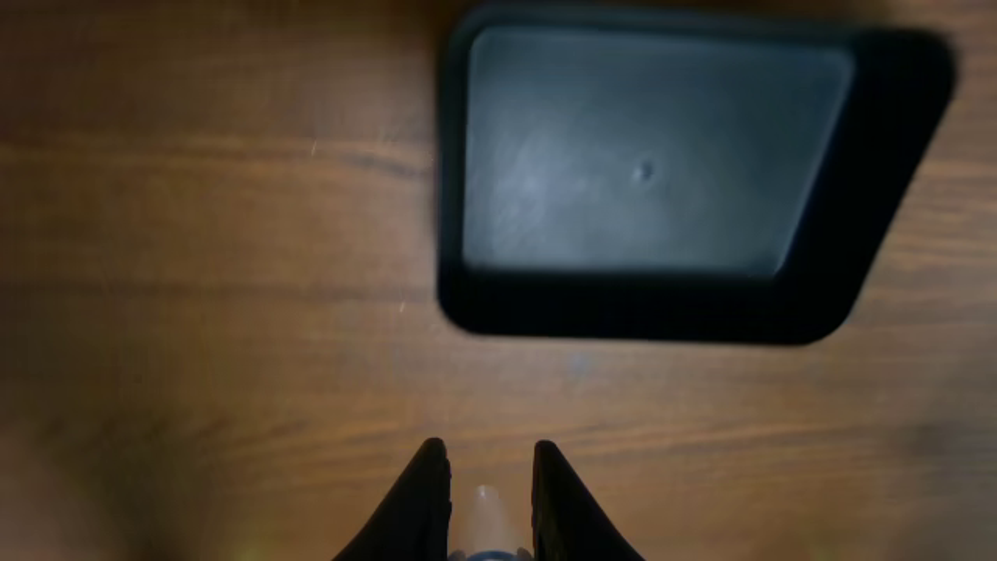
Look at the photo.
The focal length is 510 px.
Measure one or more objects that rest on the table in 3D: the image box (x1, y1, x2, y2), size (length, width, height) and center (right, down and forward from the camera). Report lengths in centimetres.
black plastic tray: [438, 5, 955, 343]; [18.3, 13.9, 3.9]; [6.7, -3.7, 22.0] cm

